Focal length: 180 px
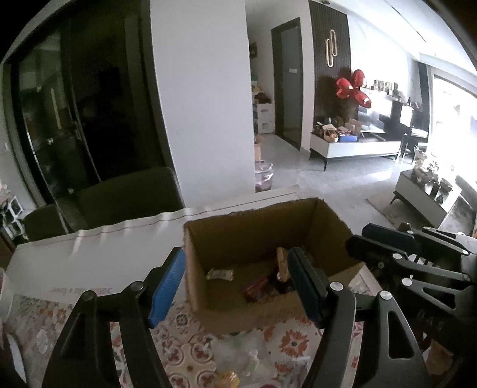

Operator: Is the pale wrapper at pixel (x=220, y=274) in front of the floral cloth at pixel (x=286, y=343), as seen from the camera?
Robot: nope
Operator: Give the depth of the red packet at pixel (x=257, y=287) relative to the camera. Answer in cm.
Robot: 31.8 centimeters
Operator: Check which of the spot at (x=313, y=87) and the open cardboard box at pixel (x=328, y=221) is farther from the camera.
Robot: the spot at (x=313, y=87)
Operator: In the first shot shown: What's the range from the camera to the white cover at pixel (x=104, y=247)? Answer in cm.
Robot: 43.1 centimeters
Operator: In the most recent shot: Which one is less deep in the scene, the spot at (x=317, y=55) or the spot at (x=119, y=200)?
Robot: the spot at (x=119, y=200)
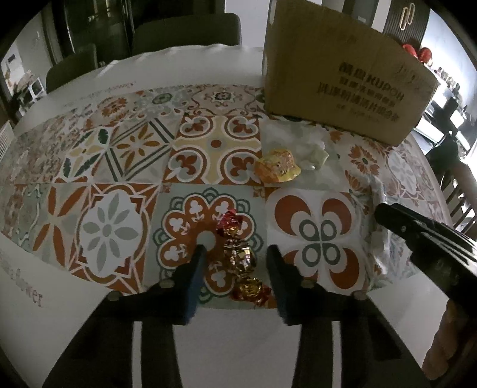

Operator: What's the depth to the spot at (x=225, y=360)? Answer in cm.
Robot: 9.3 centimeters
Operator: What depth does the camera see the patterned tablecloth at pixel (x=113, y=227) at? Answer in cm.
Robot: 13.3 centimeters
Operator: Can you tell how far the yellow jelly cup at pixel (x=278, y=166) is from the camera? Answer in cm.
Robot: 14.8 centimeters
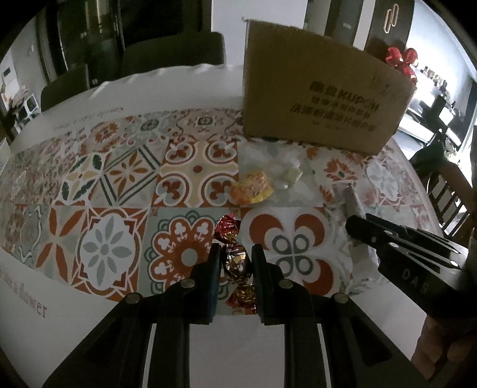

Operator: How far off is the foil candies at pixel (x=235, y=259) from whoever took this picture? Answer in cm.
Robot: 10.6 centimeters
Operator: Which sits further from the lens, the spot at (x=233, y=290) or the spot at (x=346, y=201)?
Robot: the spot at (x=346, y=201)
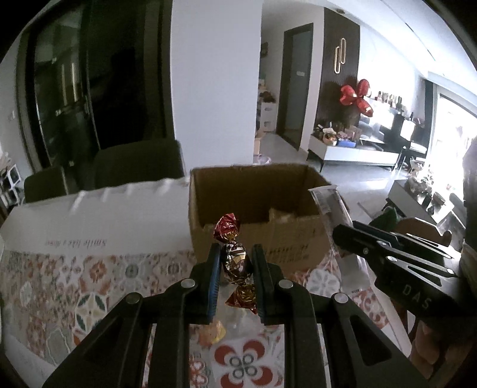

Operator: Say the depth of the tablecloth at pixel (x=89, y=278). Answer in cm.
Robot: 27.5 centimeters
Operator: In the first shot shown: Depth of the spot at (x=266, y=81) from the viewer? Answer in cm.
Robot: 297.1 centimeters
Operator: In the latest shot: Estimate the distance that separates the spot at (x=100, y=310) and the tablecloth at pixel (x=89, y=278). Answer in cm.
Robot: 8.8 centimeters
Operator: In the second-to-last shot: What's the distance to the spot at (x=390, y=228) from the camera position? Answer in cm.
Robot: 11.9 centimeters
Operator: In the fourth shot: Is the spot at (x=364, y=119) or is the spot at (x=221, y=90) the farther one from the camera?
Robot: the spot at (x=364, y=119)
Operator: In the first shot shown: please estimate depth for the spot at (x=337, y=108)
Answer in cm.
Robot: 201.2 centimeters
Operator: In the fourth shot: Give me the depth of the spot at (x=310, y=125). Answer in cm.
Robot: 225.6 centimeters
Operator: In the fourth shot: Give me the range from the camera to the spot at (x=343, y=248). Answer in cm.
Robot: 12.9 centimeters
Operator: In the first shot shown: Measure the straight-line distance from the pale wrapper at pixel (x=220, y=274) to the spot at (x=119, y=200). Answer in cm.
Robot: 44.1 centimeters
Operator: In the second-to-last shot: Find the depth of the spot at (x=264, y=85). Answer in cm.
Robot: 16.6 centimeters
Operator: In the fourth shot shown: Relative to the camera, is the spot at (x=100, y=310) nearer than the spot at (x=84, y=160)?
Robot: yep
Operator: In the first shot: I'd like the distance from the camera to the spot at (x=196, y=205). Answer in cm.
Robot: 150.1 centimeters
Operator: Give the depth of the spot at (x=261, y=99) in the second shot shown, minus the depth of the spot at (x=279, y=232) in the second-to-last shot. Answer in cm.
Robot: 6.0 centimeters
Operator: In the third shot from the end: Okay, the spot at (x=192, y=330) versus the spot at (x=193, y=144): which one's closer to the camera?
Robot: the spot at (x=192, y=330)
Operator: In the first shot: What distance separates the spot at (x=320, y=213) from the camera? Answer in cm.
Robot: 30.1 centimeters
